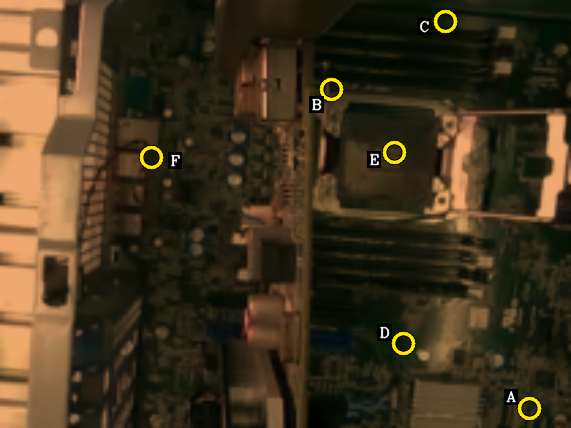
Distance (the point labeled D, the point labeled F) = 195mm
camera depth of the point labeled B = 387mm
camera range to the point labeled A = 405mm
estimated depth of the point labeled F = 358mm
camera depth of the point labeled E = 390mm
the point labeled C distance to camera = 387mm
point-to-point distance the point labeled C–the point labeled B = 79mm
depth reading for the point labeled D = 397mm
